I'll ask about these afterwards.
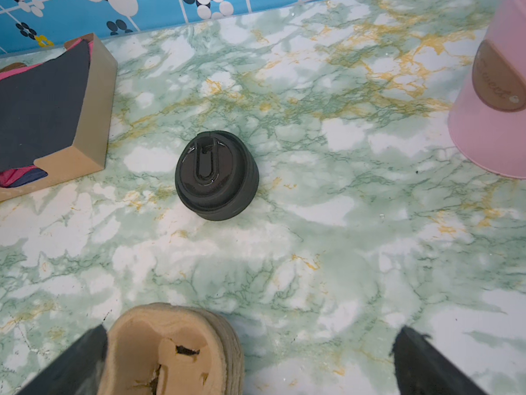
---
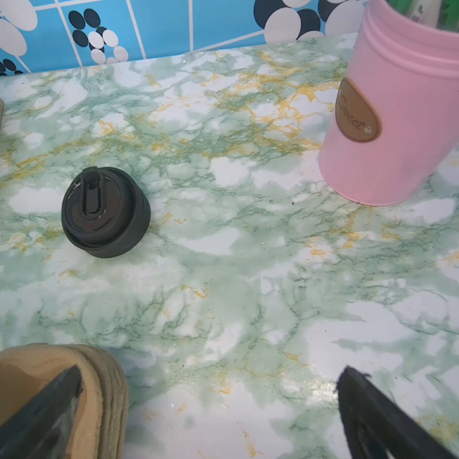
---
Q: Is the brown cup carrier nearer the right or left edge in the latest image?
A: left
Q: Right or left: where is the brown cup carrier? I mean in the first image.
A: left
